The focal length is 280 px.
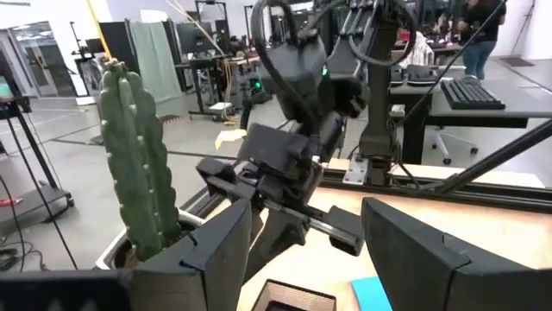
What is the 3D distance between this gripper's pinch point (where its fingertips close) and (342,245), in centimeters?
17.1

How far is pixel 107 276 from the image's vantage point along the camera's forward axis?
0.035 metres

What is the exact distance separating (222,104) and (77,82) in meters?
2.918

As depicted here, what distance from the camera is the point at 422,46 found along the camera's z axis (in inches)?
89.55

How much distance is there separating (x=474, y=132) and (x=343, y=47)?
3414 millimetres

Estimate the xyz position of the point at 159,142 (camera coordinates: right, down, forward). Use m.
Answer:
(-0.137, -0.018, 0.323)

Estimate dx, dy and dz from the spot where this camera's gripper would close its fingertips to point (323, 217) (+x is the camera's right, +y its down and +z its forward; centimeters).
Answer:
(3.0, 3.4, 14.2)

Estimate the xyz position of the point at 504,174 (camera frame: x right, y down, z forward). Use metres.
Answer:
(0.566, 0.041, 0.690)

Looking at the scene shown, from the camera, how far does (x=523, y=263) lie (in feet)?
1.481

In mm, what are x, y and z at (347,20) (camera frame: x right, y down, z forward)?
(102, -204, 412)

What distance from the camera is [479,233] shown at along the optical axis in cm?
52.3

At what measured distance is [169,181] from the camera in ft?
1.131

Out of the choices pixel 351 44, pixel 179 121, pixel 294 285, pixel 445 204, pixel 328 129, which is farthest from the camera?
pixel 179 121

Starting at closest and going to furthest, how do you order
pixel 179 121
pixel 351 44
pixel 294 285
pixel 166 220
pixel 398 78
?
pixel 166 220
pixel 351 44
pixel 294 285
pixel 398 78
pixel 179 121

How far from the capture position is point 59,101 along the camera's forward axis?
5.312m

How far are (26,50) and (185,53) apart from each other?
2960 mm

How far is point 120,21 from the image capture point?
16.638 ft

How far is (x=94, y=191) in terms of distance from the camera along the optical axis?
2.708 metres

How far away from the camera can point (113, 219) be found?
88.10 inches

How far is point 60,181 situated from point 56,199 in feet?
2.498

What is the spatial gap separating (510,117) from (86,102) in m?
6.512

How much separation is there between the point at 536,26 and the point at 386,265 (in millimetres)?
6915

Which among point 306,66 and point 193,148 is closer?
point 306,66

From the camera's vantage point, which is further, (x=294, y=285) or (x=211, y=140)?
(x=211, y=140)

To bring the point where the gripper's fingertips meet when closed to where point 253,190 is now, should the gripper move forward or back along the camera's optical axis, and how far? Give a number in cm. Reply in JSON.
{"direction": "forward", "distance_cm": 16.5}

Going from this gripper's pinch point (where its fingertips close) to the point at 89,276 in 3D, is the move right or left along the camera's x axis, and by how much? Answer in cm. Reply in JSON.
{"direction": "left", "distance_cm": 3.4}

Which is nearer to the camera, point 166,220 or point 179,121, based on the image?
point 166,220
